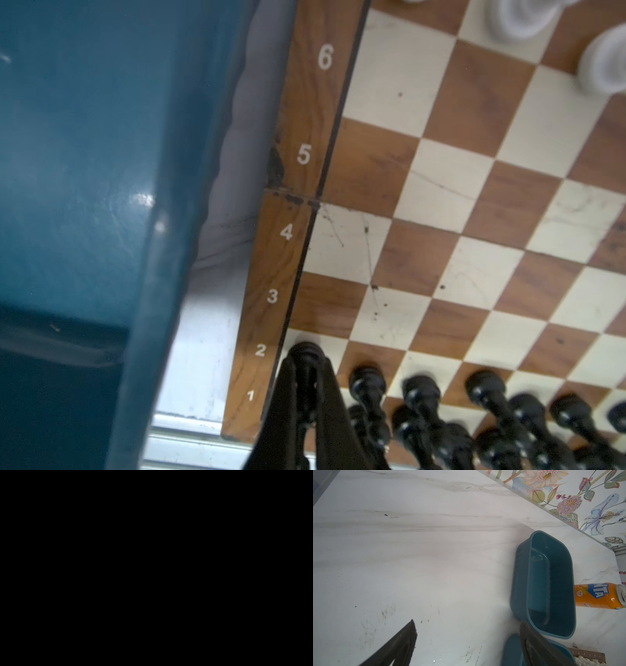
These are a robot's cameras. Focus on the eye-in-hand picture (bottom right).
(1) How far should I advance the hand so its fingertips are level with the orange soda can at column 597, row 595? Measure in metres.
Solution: It's 0.171 m.
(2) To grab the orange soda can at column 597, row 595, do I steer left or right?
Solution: Right!
